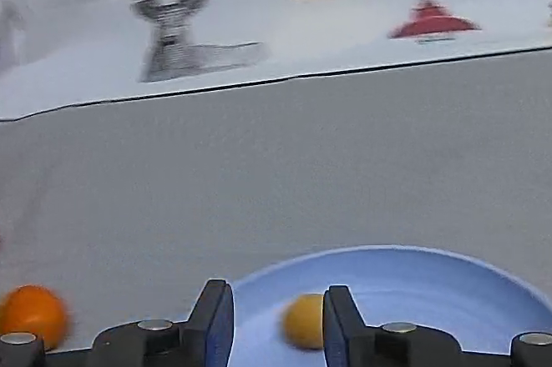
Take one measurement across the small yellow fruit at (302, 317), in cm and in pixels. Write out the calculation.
Real size ≈ 2.6 cm
Opposite edges: (302, 295), (302, 349)
Size in the image = 349 - 295 = 54 px
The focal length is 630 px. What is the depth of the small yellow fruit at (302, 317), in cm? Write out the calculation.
Distance from the camera = focal length * real size / size in the image = 630 * 2.6 / 54 = 30.3 cm
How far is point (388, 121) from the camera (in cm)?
44.9
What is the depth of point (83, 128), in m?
0.525
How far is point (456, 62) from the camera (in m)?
0.503
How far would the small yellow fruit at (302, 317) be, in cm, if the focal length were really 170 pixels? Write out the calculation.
Distance from the camera = focal length * real size / size in the image = 170 * 2.6 / 54 = 8.2 cm
